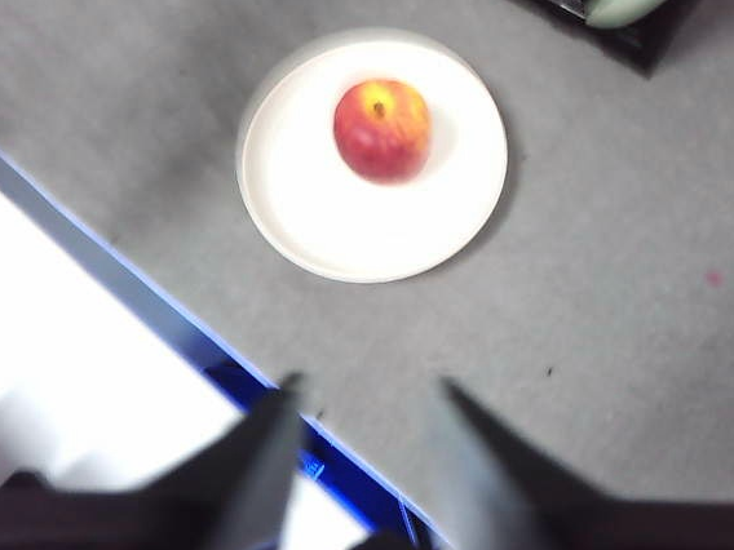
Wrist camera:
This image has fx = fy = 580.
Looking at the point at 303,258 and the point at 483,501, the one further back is the point at 303,258.
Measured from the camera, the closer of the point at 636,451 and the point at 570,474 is the point at 570,474.
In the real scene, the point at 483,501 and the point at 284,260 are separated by 37.8 cm, point to point.
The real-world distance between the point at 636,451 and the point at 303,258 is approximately 26.4 cm.
